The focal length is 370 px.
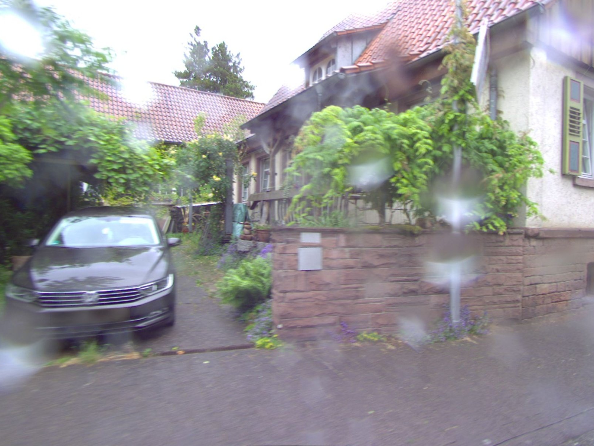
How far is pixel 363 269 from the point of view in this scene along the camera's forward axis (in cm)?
451

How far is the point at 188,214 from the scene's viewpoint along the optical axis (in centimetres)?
1537

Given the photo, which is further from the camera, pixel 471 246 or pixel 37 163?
pixel 37 163

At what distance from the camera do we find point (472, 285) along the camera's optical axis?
508cm

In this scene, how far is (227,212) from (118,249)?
5001 mm

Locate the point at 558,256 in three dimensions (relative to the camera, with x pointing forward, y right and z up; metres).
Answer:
(5.90, 4.18, -0.51)

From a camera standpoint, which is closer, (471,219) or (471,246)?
(471,219)

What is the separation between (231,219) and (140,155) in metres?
4.84

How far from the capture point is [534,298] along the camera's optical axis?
556cm

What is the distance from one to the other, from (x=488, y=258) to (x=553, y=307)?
1796mm

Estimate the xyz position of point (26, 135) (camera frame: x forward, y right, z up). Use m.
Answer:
(6.34, -4.73, 1.46)

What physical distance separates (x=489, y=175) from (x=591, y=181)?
11.2 ft

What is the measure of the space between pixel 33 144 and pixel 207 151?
4848 millimetres

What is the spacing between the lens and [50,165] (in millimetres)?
8168

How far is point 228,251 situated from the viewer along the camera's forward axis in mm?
9021

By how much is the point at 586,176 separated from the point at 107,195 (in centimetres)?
1632

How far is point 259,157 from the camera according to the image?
43.3 feet

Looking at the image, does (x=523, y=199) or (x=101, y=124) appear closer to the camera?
(x=523, y=199)

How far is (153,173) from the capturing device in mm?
7496

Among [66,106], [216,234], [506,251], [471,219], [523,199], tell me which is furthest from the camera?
[216,234]

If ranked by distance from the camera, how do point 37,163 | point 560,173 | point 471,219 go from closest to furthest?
point 471,219 → point 560,173 → point 37,163

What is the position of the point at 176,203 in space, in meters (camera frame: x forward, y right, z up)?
(16.80, -5.58, 0.87)

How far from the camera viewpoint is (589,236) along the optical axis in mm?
6501
